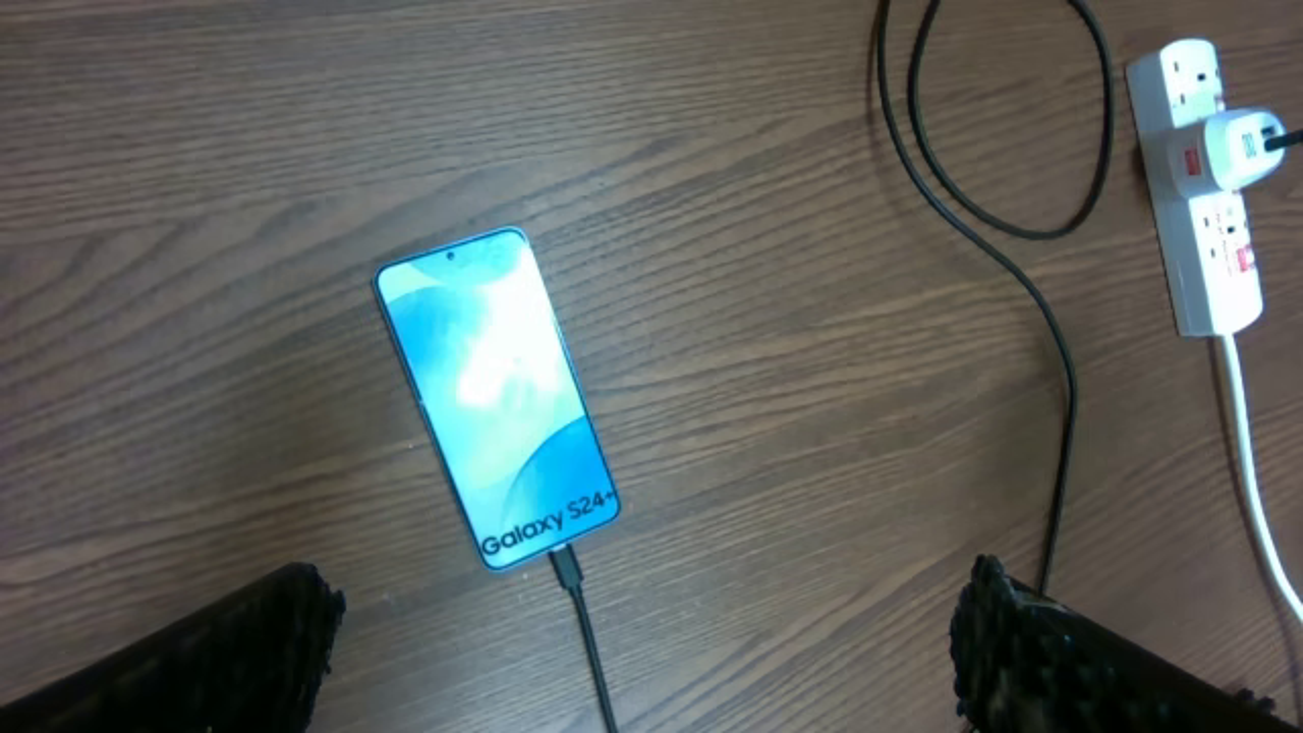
- In Hebrew reading order, which of the phone or the socket strip would be read first?
- The socket strip.
- If the phone stays put and the socket strip is nudged sideways toward it, is the socket strip nudged left or right?
- Left.
- If you crop this photo from the bottom edge upward, is the phone the last of the two to be cut away, compared with the socket strip?
- No.
